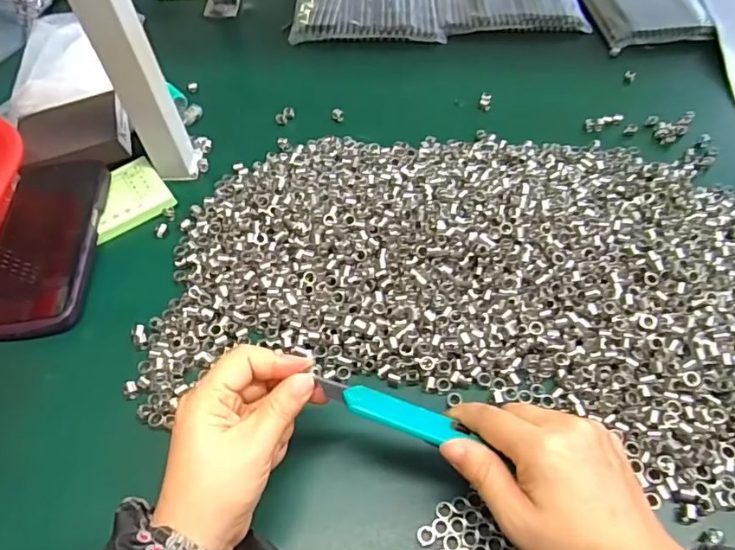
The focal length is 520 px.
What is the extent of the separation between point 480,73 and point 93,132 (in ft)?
1.374

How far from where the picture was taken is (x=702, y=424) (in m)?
0.319

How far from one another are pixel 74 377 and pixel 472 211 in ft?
1.101

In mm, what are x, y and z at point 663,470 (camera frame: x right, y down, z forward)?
(188, 123, 310)

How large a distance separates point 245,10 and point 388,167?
383 mm

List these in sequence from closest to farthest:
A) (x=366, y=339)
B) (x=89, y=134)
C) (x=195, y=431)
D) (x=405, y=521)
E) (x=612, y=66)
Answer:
(x=195, y=431), (x=405, y=521), (x=366, y=339), (x=89, y=134), (x=612, y=66)

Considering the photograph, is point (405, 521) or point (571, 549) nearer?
point (571, 549)

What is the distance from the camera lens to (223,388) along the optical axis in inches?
10.94

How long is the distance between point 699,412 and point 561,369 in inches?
3.54

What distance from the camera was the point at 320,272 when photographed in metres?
0.420

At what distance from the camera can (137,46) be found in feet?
1.359

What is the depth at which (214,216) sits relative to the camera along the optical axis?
0.471m

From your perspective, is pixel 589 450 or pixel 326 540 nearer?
pixel 589 450

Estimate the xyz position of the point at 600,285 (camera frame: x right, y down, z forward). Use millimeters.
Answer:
(180, 9, 387)

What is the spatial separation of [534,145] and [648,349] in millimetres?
243

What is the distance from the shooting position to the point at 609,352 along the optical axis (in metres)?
0.358

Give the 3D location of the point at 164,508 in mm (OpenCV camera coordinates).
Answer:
(-99, 115, 259)

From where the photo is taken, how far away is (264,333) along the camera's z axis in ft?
1.303

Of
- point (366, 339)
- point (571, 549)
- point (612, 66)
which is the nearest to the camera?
point (571, 549)

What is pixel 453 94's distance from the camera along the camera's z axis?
590mm

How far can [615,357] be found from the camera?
0.357m

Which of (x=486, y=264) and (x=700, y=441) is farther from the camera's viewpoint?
(x=486, y=264)

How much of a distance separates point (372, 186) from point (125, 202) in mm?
222
